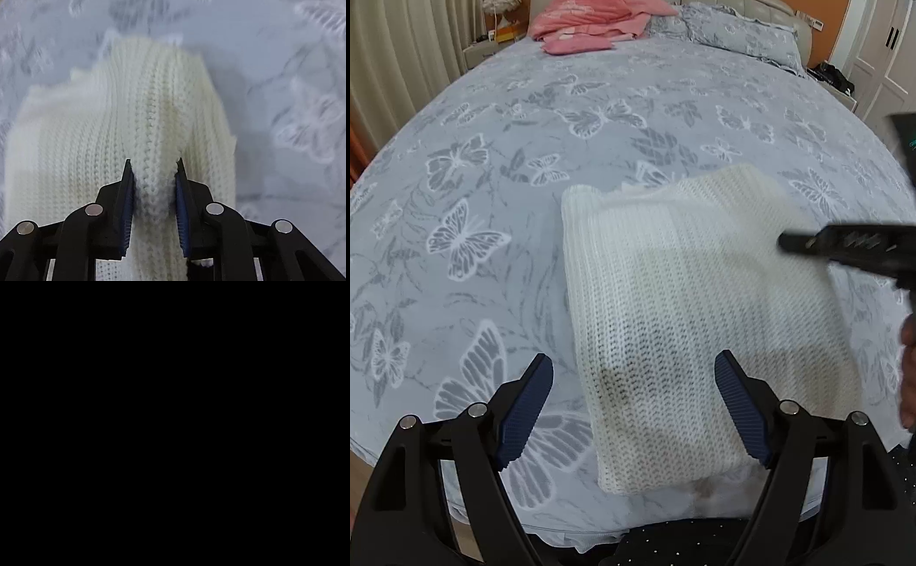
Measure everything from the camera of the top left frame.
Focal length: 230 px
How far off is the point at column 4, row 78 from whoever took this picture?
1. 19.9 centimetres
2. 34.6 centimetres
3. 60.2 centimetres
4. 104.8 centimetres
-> 2.
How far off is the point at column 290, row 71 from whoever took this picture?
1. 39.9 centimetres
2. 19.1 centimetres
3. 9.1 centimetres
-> 2.
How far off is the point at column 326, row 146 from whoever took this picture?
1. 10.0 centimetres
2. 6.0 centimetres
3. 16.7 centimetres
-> 3.
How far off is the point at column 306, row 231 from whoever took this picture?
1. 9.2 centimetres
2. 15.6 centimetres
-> 2.
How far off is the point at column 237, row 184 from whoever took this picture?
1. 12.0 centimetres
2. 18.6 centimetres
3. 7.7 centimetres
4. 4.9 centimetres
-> 2.
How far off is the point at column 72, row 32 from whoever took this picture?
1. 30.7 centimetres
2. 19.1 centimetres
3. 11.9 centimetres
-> 1.
